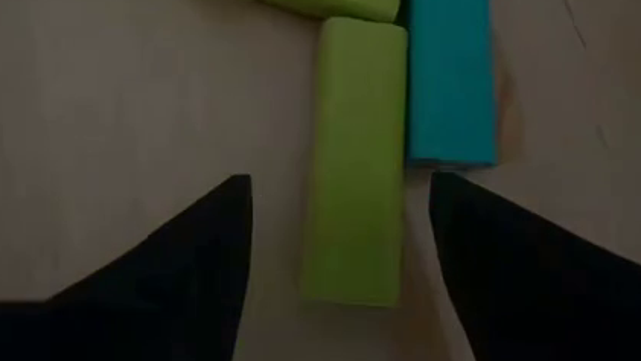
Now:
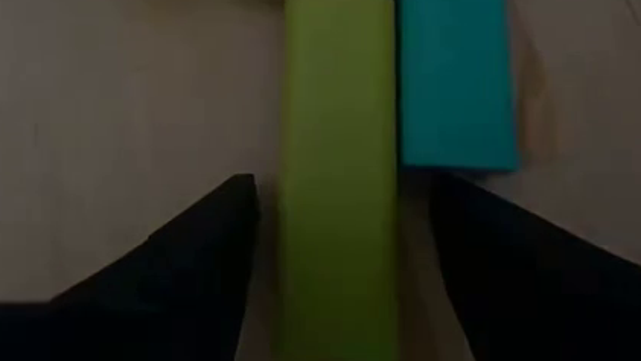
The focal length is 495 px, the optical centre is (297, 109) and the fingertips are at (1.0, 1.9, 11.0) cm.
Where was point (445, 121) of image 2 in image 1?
[443, 126]
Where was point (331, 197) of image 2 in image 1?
[352, 181]
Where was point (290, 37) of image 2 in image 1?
[325, 57]
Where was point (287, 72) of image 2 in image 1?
[323, 84]
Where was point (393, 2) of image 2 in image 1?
[407, 32]
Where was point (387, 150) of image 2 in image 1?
[397, 147]
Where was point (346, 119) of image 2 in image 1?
[367, 123]
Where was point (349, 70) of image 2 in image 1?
[372, 85]
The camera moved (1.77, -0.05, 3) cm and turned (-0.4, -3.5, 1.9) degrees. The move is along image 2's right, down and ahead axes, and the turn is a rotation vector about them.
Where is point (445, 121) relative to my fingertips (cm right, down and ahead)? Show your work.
Match in image 1: (443, 126)
Lens distortion: small
With the camera's turn undone = (443, 126) rotated by (0.4, 3.5, -1.9) degrees = (477, 117)
Parallax in x = 477 − 445 = 32 px
Pixels from centre = 477 − 297 = 180 px
Depth = (focal length × move right − pixels from centre × move ahead) ÷ parallax = (495 × 1.77 − 180 × 3) ÷ 32 = (876.15 − 540) ÷ 32 = 336.15 ÷ 32 = 10.5 cm
Right of the camera = (x − centre x) × depth ÷ focal length = (445 − 297) × 10.5 ÷ 495 = 3.1 cm
Down from the camera = (y − centre y) × depth ÷ focal length = (121 − 109) × 10.5 ÷ 495 = 0.3 cm
Offset = (right, down, depth) − fingertips = (3.1, 0.3, 10.5) − (1.0, 1.9, 11.0) = (2.1, -1.6, -0.5) cm
Between the fingers? maybe
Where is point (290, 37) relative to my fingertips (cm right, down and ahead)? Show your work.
Match in image 1: (325, 57)
Lens distortion: small
With the camera's turn undone = (325, 57) rotated by (0.4, 3.5, -1.9) degrees = (354, 52)
Parallax in x = 354 − 290 = 64 px
Pixels from centre = 354 − 297 = 57 px
Depth = (focal length × move right − pixels from centre × move ahead) ÷ parallax = (495 × 1.77 − 57 × 3) ÷ 64 = (876.15 − 171) ÷ 64 = 705.15 ÷ 64 = 11.0 cm
Right of the camera = (x − centre x) × depth ÷ focal length = (290 − 297) × 11.0 ÷ 495 = -0.2 cm
Down from the camera = (y − centre y) × depth ÷ focal length = (37 − 109) × 11.0 ÷ 495 = -1.6 cm
Offset = (right, down, depth) − fingertips = (-0.2, -1.6, 11.0) − (1.0, 1.9, 11.0) = (-1.2, -3.5, 0.0) cm
Between the fingers? no
